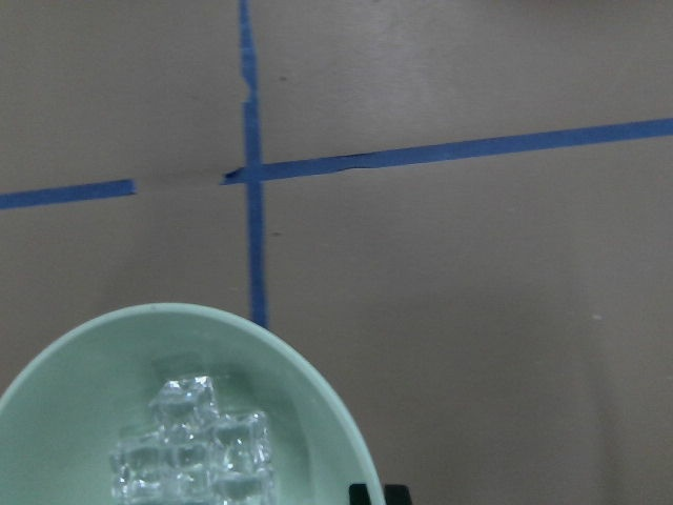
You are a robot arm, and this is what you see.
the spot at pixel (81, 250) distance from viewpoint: 287 millimeters
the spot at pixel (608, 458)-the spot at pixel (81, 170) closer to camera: The spot at pixel (608, 458)
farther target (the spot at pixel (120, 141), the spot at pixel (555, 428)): The spot at pixel (120, 141)
